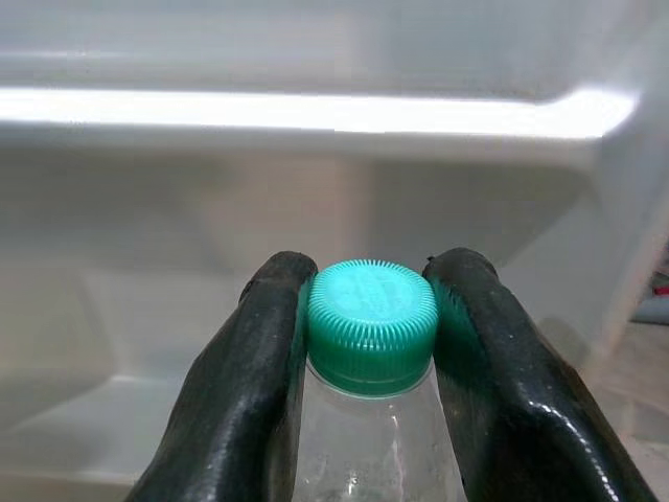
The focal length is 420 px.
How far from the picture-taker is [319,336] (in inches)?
3.27

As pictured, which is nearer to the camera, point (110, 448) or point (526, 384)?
point (526, 384)

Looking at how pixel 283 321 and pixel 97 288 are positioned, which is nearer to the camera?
pixel 283 321

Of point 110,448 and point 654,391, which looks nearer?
point 110,448

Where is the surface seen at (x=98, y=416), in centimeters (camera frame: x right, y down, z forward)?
(-15.1, 11.0, 27.1)

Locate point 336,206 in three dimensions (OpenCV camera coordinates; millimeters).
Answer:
(1, -17, 184)

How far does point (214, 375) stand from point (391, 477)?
6.0 centimetres

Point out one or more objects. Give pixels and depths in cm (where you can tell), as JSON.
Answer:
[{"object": "green cap", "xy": [372, 324], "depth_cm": 7.9}, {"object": "clear bottle", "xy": [376, 439]}]

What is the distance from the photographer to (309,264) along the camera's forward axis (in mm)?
96

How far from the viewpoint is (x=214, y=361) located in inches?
2.44

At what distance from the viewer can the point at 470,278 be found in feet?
0.259

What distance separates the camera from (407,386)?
3.37 inches

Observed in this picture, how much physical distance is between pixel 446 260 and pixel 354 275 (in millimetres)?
20

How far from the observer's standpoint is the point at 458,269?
0.276 ft

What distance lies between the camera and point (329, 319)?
82mm

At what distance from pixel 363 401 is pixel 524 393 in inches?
1.52

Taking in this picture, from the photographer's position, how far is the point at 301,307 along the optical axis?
0.080 m

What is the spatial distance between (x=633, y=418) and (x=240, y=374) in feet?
3.770
